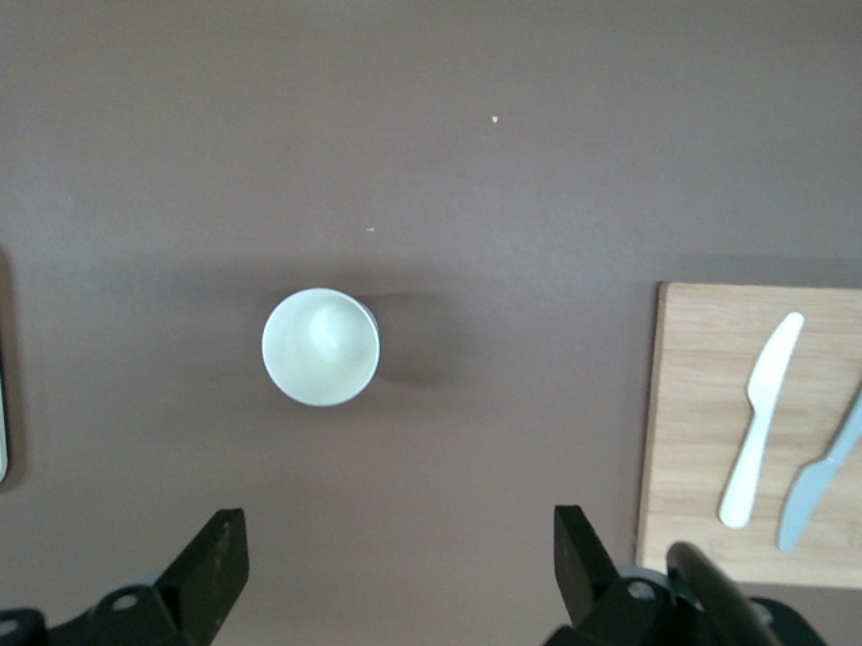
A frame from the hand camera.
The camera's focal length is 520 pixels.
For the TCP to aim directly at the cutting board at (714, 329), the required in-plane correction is 9 in right and 1 in up.
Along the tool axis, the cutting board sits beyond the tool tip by 9 in.
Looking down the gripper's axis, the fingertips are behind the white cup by 8 in.
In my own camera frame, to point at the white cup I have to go up.
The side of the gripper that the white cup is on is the left.
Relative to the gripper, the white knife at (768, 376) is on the right.
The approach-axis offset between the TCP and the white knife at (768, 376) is 9 in.
